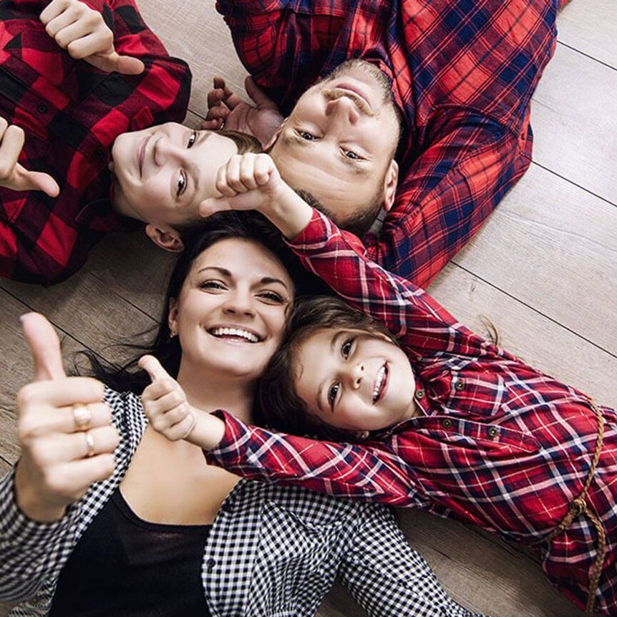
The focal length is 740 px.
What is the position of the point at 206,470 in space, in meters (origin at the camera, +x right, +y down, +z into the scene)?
(-0.15, 0.25, 1.12)

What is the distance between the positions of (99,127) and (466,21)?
647mm

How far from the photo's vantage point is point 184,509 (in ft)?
3.56

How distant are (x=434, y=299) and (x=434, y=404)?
0.22 meters

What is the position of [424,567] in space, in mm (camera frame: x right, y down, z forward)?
(182, 408, 1171)

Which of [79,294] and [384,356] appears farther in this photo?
[79,294]

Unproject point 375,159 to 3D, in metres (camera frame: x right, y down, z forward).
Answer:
(0.11, -0.23, 1.17)

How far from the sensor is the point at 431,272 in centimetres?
127

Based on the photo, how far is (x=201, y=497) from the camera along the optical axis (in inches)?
43.5

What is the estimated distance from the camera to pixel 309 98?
1165 millimetres

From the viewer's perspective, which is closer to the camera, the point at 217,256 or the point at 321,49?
the point at 217,256

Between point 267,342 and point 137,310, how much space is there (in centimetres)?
34

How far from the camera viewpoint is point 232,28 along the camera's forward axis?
1.28m

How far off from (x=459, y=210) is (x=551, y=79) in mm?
353

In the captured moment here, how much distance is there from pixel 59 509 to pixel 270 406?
1.38 ft

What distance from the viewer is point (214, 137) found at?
3.85 ft

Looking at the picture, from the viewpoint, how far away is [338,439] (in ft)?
3.90

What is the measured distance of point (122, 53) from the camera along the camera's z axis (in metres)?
1.26

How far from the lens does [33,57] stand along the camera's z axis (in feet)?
3.99

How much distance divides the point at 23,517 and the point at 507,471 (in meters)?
0.68

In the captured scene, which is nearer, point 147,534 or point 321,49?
point 147,534
